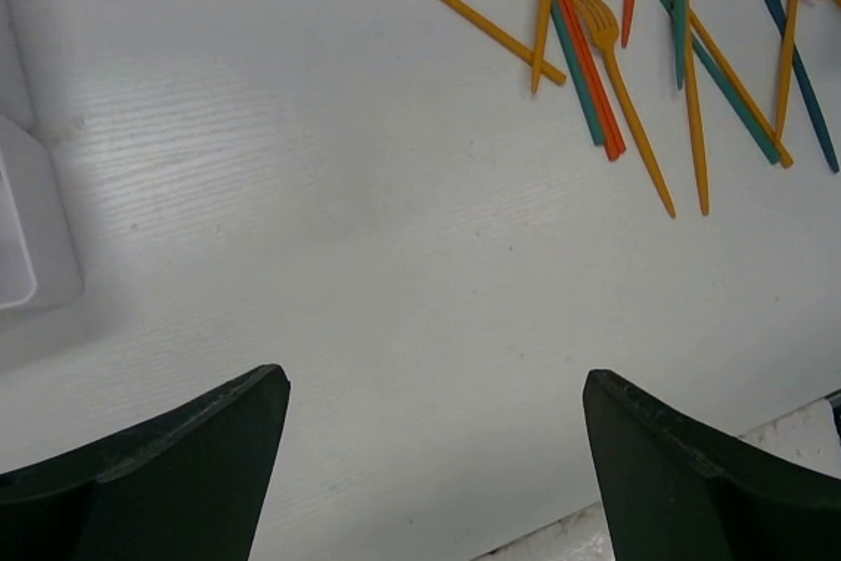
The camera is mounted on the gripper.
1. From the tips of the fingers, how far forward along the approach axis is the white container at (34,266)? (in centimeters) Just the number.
9.4
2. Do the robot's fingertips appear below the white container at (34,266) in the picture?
yes
